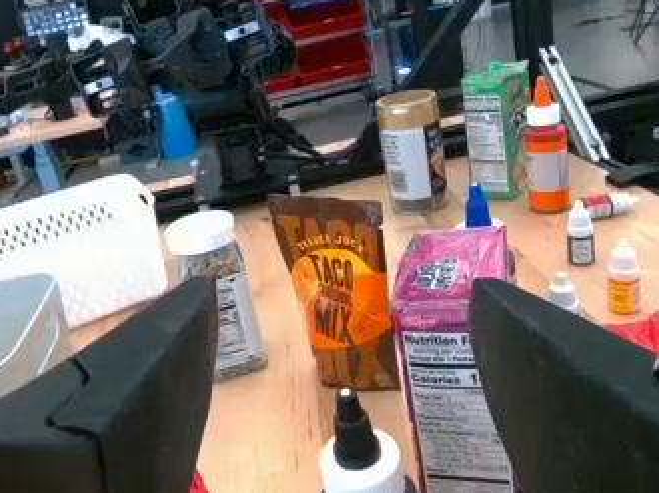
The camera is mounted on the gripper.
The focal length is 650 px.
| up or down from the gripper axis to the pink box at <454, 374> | down |
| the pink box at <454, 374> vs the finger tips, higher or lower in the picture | lower |
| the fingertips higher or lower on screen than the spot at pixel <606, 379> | higher |
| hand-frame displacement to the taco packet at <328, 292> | right 1.3 cm, down 12.9 cm and forward 24.9 cm |
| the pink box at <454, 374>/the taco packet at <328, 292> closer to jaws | the pink box |
